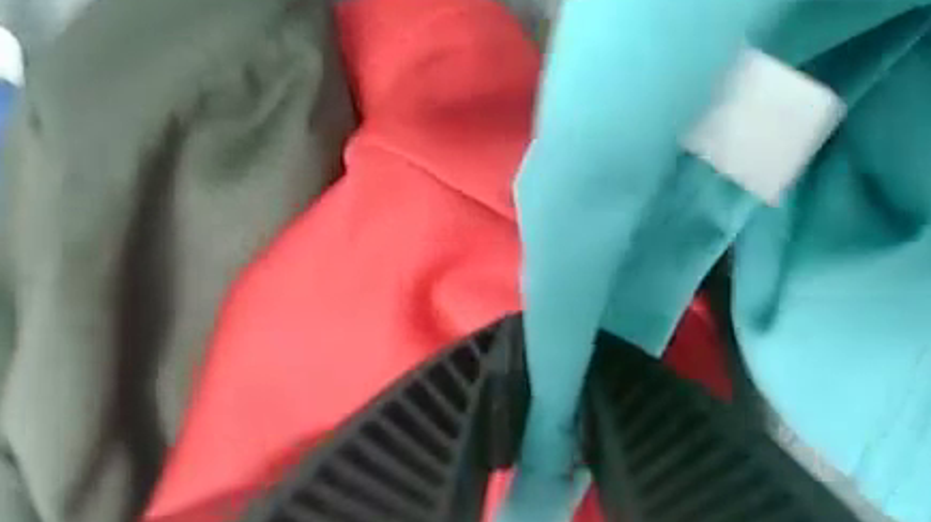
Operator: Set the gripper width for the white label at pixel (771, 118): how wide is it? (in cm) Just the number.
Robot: 1.2
